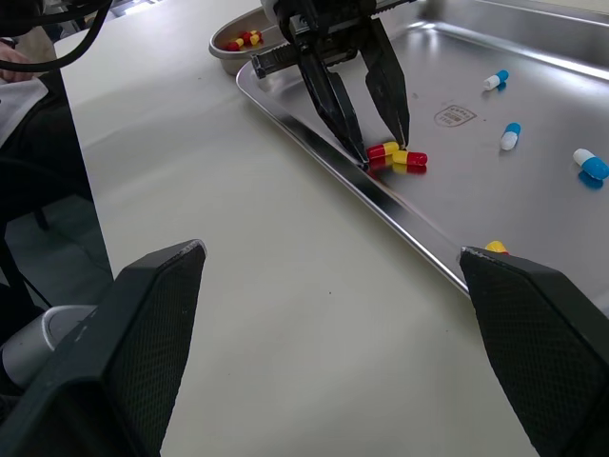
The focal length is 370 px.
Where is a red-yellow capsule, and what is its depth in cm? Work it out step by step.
Position in the image: (383, 149)
Opposite edges: (367, 154), (397, 146)
Apparent size = √((397 − 367)² + (154 − 146)²) = 31 px
Physical size ≈ 1.8 cm
Distance from the camera = focal length × physical size ÷ apparent size = 370 × 1.8 ÷ 31 = 21.5 cm
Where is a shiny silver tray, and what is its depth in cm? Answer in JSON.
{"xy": [444, 218], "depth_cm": 17.9}
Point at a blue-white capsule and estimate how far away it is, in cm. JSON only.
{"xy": [512, 130], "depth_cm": 20.4}
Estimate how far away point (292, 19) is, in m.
0.21
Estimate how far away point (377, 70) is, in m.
0.22
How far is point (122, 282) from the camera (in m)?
0.07
